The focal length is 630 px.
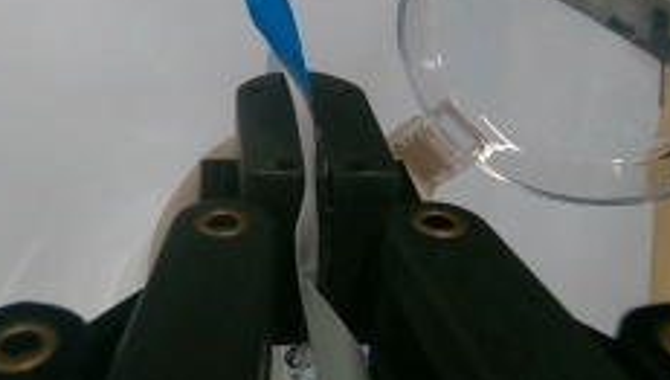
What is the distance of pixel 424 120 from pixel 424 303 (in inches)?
4.33

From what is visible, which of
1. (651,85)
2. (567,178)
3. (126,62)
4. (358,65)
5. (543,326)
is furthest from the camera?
(651,85)

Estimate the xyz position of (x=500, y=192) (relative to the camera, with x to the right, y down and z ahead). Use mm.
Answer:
(79, 1, 318)

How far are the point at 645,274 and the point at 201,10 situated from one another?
257mm

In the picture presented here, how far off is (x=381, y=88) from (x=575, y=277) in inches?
5.09

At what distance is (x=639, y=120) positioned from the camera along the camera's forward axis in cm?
37.6

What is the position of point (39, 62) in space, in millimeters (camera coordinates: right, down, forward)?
(-119, -51, 237)

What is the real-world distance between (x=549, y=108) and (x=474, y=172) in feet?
0.227

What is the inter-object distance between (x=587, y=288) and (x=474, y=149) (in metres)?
0.183

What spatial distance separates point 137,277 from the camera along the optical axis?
8.98 inches

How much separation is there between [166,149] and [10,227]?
0.067 metres

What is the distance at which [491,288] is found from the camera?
0.071 m

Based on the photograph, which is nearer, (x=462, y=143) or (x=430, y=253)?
(x=430, y=253)

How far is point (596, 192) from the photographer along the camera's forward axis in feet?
0.515

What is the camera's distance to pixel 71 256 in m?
0.220

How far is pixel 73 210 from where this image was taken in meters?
0.225

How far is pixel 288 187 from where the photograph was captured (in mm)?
97

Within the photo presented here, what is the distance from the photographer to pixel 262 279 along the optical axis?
7.0 centimetres

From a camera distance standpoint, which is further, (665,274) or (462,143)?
(665,274)

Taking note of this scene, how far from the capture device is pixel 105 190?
0.764ft

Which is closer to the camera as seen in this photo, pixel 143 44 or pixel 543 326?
pixel 543 326

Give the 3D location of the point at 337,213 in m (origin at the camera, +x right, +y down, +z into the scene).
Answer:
(0.000, 0.003, 0.097)

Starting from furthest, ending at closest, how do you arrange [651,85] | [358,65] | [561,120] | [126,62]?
[651,85] > [561,120] > [358,65] > [126,62]
